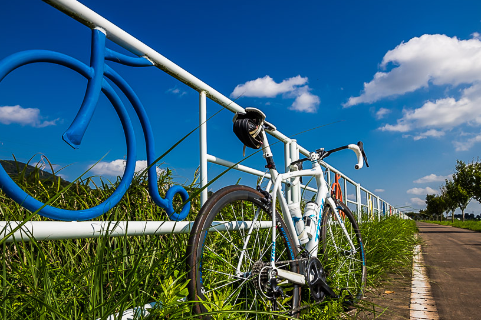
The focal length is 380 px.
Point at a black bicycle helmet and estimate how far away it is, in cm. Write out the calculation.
Pixel: (249, 126)
Endpoints: (246, 107), (251, 148)
Apparent size = sqrt((251 - 246)**2 + (148 - 107)**2) = 41 px
Physical size ~ 19.4 cm
Depth = focal length * physical size / apparent size = 380 * 19.4 / 41 = 179.8 cm
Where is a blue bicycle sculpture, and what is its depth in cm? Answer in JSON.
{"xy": [76, 128], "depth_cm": 103.2}
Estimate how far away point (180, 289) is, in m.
1.199
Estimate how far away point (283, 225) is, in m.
1.920
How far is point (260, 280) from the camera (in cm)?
159.7
